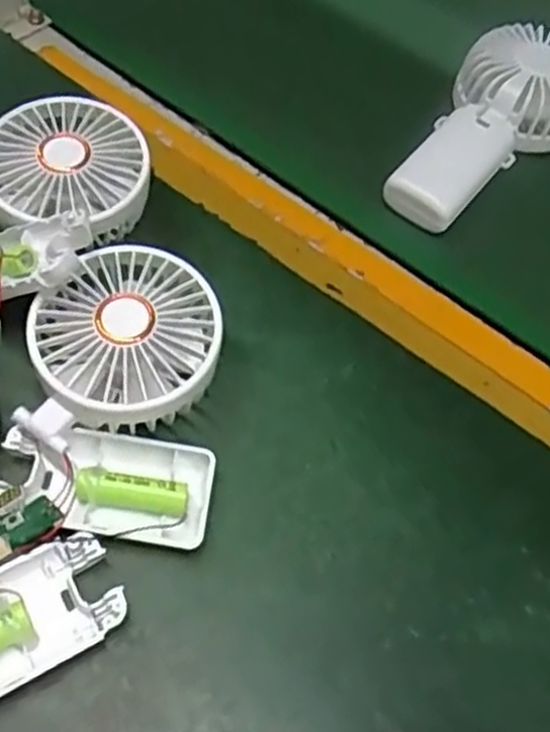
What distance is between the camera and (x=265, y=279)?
43.7 cm

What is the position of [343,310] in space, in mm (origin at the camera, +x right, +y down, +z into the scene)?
(37, -31, 432)

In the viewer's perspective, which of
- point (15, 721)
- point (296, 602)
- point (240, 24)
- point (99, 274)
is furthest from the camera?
point (240, 24)

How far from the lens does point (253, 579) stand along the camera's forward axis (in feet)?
1.16

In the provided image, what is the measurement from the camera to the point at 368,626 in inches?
13.87

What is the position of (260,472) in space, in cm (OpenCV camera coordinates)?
(-0.7, 4.8, 37.4)

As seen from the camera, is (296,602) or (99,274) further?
(99,274)

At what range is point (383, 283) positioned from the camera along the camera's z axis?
44.6cm

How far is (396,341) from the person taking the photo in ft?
1.39

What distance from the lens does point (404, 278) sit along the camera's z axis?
0.45m

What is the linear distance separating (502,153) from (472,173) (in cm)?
2.7

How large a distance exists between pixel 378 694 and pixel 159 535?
109 mm

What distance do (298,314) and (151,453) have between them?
11.7 cm

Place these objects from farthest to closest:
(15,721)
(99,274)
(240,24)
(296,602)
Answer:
(240,24) → (99,274) → (296,602) → (15,721)

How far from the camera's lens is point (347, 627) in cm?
35.1

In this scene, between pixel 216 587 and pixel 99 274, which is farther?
pixel 99 274

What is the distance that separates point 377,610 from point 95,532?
0.12m

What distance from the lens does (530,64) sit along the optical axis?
49.7cm

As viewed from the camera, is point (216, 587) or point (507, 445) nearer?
point (216, 587)

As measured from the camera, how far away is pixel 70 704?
325 mm

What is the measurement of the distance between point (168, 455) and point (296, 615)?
0.09m

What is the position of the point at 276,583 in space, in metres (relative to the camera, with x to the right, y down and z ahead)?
(0.000, 0.093, 0.355)

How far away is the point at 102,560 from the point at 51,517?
0.107 feet
